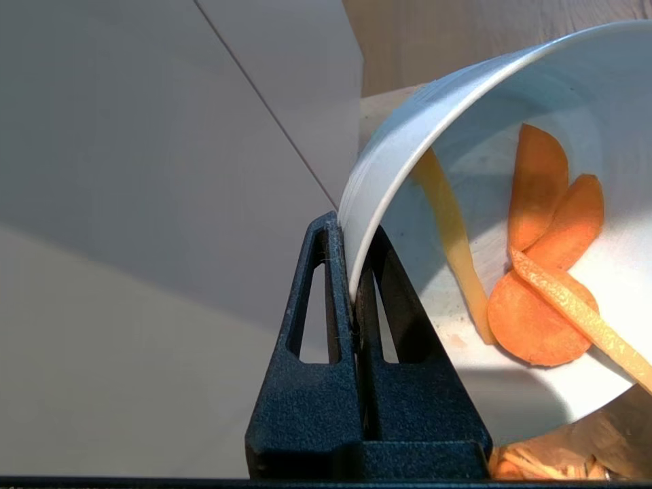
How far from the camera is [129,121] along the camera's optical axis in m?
0.264

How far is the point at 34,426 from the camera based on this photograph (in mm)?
192

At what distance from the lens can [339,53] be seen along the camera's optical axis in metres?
0.677

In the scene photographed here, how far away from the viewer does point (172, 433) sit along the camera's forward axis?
0.277 metres

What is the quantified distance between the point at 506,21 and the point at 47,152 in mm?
879

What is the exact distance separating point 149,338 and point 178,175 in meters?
0.115

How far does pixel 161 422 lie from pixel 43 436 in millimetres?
82

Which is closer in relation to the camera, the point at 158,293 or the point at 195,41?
the point at 158,293

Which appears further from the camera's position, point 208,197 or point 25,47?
point 208,197

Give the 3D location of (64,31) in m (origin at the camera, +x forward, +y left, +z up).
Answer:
(0.224, 0.137, 0.112)

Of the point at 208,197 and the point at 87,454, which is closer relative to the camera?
the point at 87,454

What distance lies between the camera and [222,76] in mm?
367

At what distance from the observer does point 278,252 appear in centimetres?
44.6

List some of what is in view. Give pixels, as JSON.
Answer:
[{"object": "long yellow stick", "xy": [611, 347]}]

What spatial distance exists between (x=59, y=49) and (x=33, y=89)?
0.031 meters

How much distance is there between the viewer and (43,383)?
198mm

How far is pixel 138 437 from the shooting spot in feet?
0.818

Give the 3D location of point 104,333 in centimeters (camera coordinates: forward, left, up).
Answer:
(23.4, 12.1, -4.9)
